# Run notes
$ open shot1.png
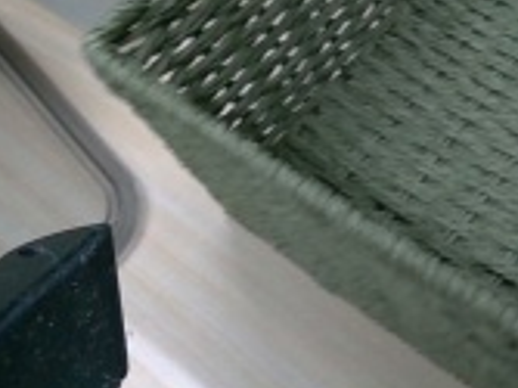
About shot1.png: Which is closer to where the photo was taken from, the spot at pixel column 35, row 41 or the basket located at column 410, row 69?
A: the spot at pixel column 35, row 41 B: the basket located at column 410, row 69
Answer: B
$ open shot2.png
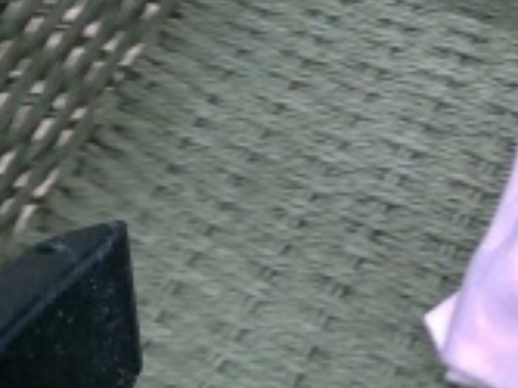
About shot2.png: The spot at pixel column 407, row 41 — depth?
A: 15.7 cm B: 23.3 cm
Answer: B
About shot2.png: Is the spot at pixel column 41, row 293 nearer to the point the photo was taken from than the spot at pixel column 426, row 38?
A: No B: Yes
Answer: B
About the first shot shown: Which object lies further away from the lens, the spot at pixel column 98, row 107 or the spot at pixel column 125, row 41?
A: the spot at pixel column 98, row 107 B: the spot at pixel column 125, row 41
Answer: A
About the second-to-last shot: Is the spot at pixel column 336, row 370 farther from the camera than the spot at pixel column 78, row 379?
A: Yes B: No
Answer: A
